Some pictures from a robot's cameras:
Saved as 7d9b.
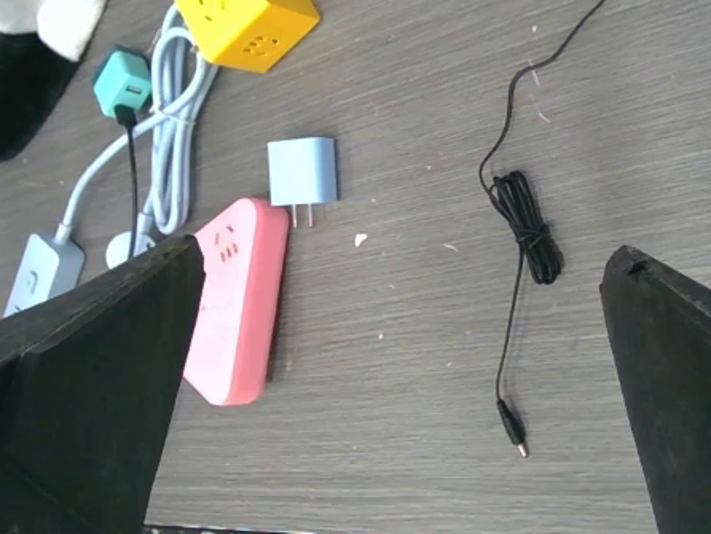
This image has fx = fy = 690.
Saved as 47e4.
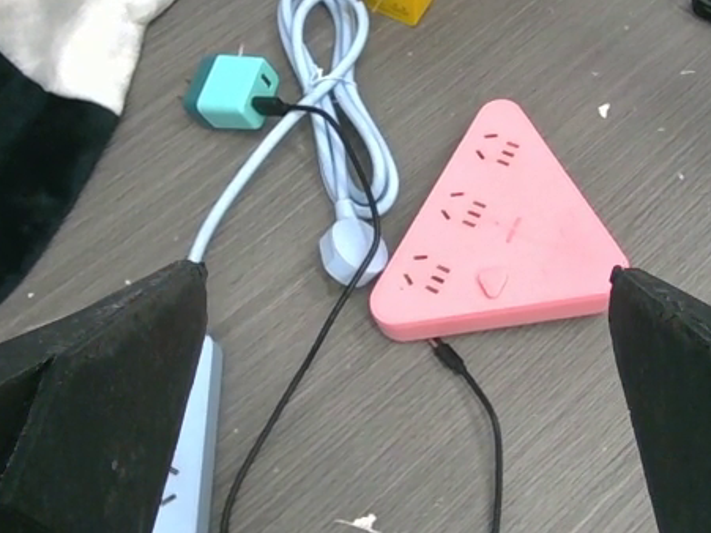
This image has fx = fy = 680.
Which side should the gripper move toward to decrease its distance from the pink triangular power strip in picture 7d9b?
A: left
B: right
A
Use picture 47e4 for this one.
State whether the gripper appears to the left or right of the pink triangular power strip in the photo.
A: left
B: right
A
